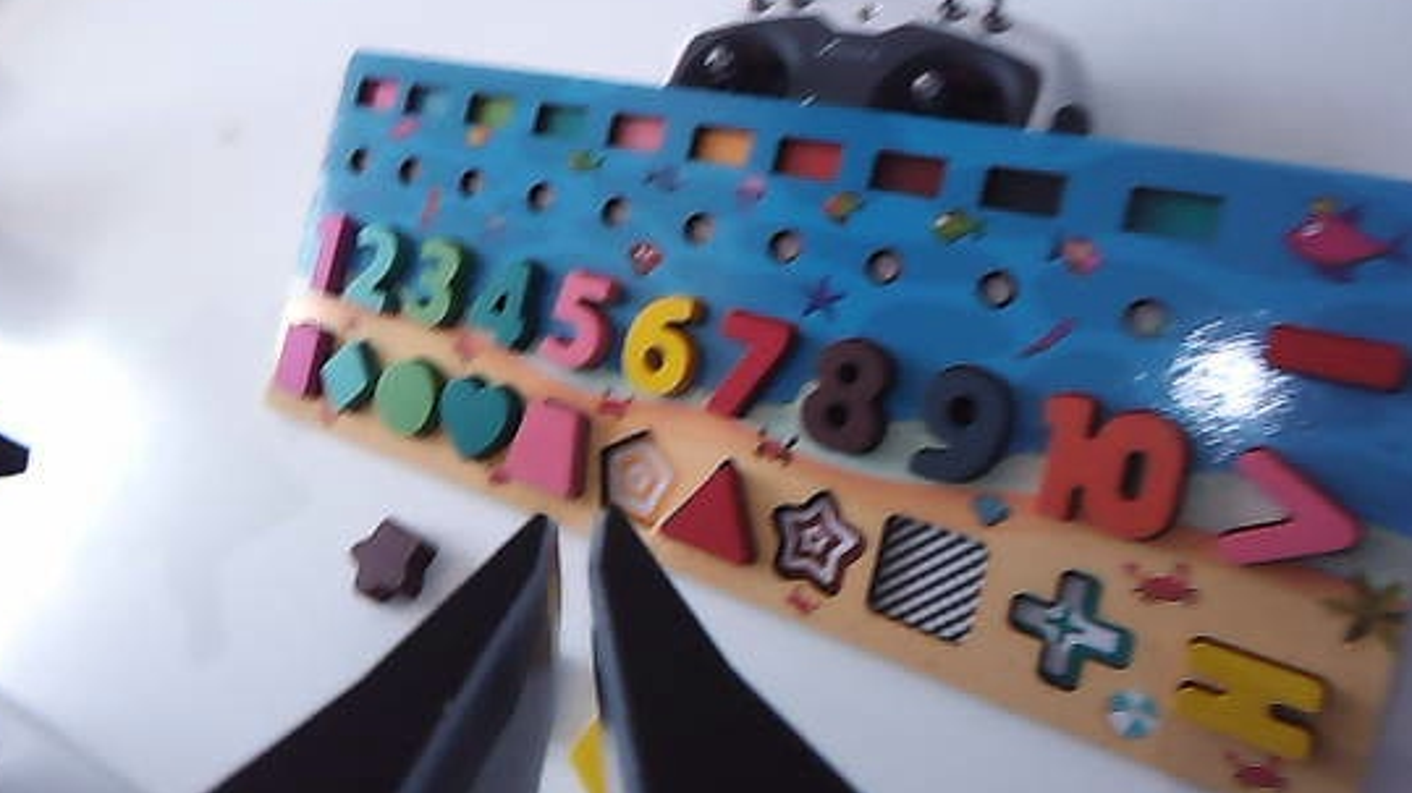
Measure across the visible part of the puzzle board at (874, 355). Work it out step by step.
Physical size ~ 17.2 cm
Endpoints: (813, 629), (928, 121)
Apparent size = sqrt((928 - 813)**2 + (629 - 121)**2) = 521 px
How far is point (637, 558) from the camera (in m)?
0.118
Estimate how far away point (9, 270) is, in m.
0.679
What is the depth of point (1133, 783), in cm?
33.9
